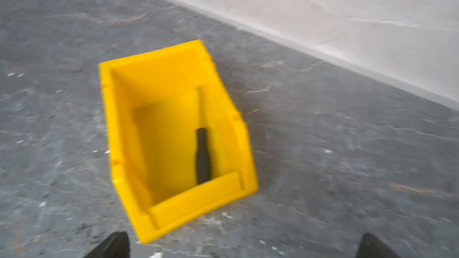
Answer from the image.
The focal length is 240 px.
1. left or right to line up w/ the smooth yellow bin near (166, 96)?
left
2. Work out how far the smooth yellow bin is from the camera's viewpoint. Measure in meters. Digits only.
0.327
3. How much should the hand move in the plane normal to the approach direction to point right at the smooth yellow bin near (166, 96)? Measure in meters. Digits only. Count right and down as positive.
(-0.110, 0.048)
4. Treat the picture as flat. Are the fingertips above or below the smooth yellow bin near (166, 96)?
below
